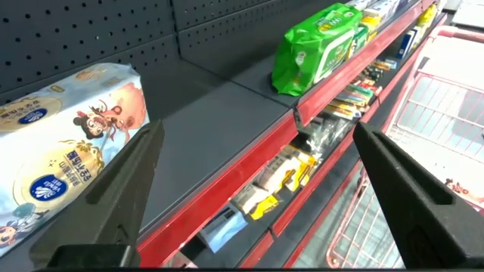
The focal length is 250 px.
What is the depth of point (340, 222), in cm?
105.7
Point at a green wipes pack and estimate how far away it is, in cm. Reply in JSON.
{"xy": [316, 42], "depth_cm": 35.7}
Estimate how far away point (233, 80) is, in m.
0.466
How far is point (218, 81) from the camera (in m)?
0.464
